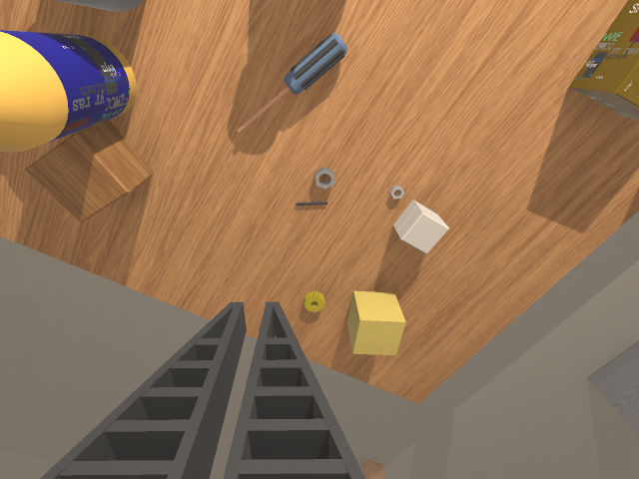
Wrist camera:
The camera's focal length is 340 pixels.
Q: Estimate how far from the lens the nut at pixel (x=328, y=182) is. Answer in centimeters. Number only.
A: 36.6
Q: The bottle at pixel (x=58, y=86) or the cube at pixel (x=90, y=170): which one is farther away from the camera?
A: cube
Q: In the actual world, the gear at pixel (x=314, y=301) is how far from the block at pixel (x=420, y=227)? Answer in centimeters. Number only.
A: 17.3
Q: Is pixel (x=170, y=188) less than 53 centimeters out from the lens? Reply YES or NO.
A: YES.
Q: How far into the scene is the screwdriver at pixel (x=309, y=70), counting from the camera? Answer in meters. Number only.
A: 0.301
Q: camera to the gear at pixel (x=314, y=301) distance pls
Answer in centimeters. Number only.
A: 45.2
